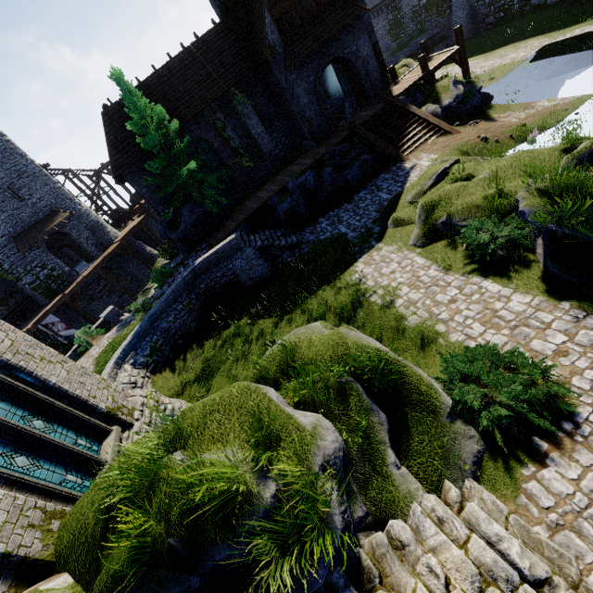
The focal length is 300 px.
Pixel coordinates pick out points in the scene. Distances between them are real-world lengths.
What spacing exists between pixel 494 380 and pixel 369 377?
2.29m

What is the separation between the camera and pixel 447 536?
4.37 m

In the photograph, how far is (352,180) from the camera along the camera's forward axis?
17438mm

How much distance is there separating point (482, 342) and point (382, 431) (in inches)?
142

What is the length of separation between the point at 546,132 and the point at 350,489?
1897 cm

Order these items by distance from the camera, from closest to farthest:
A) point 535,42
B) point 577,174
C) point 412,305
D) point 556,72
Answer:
1. point 577,174
2. point 412,305
3. point 556,72
4. point 535,42

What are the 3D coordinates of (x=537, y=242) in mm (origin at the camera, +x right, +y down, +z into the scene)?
(6430, -1444, 7898)

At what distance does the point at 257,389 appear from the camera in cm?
531

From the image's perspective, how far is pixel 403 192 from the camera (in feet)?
47.9

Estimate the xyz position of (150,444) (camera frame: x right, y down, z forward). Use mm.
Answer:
(-2517, 2549, 5113)

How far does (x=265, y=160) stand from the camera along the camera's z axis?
22906 millimetres

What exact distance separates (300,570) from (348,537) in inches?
28.1

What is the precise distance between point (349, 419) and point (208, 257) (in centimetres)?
1229

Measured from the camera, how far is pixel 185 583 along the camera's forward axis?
385 cm

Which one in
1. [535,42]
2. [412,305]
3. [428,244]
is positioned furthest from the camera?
[535,42]

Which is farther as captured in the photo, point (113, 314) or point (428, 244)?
point (113, 314)

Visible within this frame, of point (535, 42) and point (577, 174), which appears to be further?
point (535, 42)

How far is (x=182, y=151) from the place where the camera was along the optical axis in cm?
1834

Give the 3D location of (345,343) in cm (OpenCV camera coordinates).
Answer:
(108, 104, 656)

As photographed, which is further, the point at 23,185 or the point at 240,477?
the point at 23,185

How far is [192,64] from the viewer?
1969cm

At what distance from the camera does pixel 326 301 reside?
12.0 metres

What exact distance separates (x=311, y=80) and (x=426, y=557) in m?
23.2
